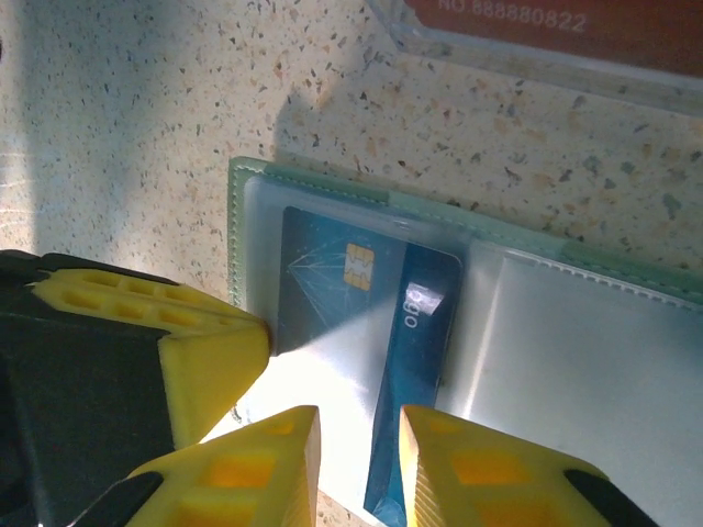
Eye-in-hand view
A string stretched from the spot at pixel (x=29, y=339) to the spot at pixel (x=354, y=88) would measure 96 millimetres.
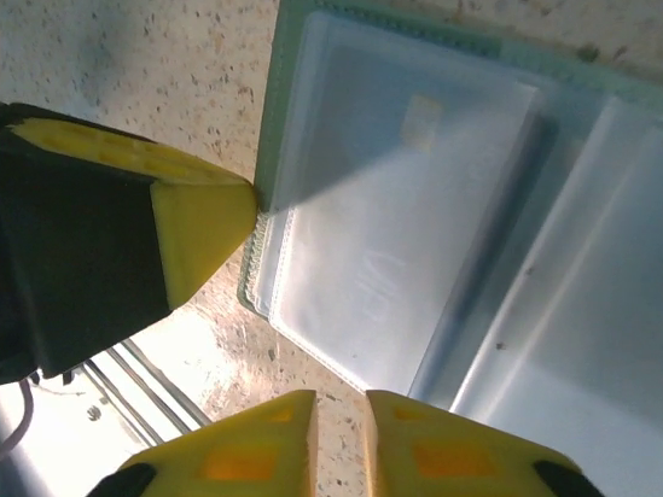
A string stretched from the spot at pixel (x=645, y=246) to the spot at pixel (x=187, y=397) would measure 204 millimetres.
